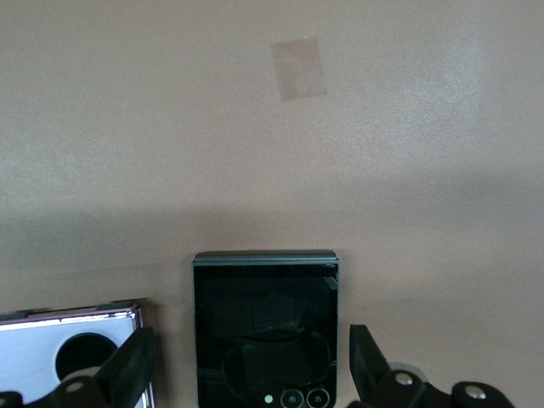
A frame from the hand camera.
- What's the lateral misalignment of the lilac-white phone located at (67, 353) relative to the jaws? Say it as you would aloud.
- Left by nine centimetres
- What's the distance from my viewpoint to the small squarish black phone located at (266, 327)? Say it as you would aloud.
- Sixteen centimetres
